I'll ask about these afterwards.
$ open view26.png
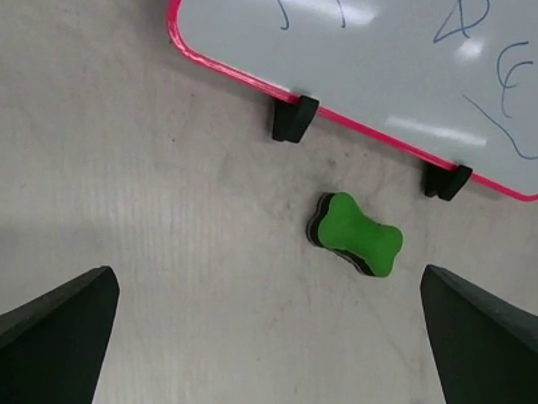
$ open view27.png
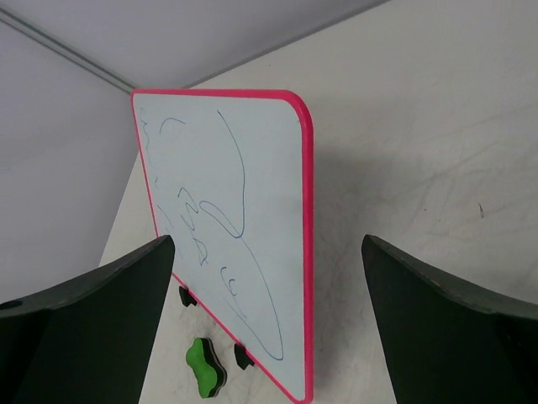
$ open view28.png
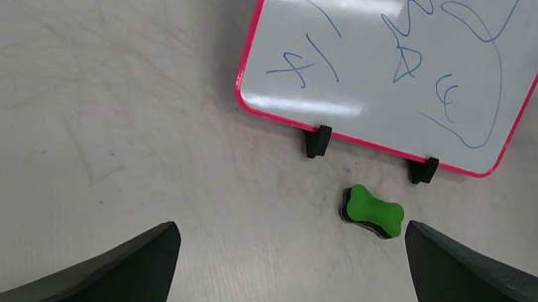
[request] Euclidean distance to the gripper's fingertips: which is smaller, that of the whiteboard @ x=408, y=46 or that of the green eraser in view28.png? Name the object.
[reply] The green eraser
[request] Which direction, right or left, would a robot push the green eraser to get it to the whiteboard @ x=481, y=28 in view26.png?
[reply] Right
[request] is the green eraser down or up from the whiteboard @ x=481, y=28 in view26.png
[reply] Down
